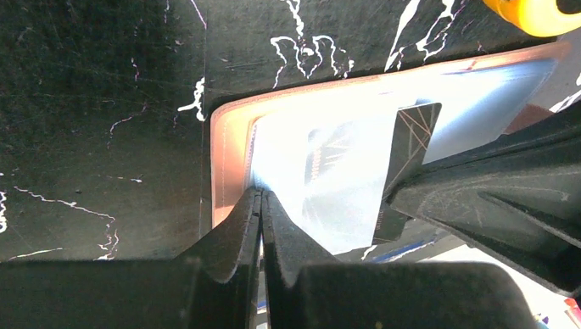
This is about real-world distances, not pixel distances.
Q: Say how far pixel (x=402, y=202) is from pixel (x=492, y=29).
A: I'd say 0.078 m.
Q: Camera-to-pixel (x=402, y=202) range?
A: Estimated at 0.170 m.
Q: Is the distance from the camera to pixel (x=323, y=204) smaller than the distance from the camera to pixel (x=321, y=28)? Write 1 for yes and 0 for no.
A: 0
